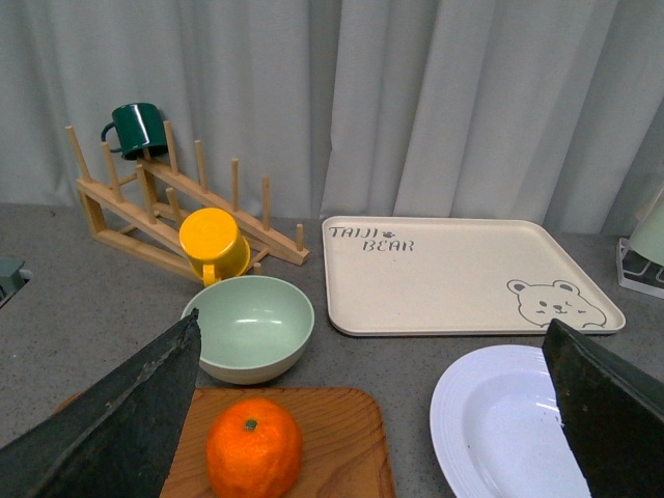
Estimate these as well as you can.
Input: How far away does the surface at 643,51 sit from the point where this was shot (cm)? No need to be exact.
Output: 59cm
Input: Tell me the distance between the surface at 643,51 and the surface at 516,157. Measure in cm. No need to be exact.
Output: 21cm
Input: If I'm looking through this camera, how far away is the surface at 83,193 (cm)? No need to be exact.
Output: 59cm
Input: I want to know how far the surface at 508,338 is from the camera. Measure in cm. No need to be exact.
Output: 52cm
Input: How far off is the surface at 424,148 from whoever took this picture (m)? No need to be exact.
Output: 0.64m
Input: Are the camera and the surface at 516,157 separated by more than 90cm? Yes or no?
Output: no
